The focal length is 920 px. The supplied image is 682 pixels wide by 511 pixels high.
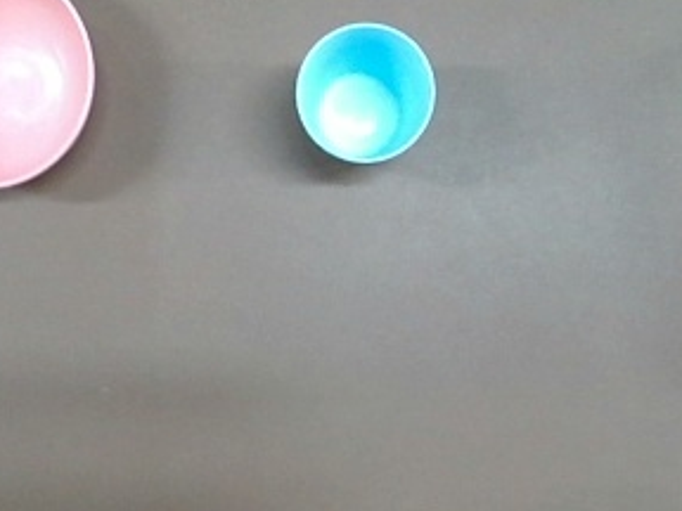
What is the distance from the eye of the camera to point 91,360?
23.55 inches

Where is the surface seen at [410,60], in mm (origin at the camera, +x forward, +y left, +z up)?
(558, -40, 113)

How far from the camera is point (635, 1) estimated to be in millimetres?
613

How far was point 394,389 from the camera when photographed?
60.6cm

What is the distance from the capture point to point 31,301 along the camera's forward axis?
0.597 meters

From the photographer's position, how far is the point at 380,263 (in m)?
0.606

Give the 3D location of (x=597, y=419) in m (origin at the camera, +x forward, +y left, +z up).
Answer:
(0.611, -0.171, -0.110)

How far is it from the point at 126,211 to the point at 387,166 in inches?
6.77

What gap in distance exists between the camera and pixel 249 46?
0.604m

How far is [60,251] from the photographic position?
59.8 cm

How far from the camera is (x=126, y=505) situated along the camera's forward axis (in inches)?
23.54

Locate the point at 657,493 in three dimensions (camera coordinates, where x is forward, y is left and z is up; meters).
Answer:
(0.612, -0.212, -0.160)

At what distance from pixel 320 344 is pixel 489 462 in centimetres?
13.8

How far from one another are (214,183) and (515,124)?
198 millimetres

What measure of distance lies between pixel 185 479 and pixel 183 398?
5.5 centimetres

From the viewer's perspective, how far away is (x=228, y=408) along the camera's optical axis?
23.66 inches

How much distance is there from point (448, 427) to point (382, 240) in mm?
132

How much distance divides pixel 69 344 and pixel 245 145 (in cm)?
17.4
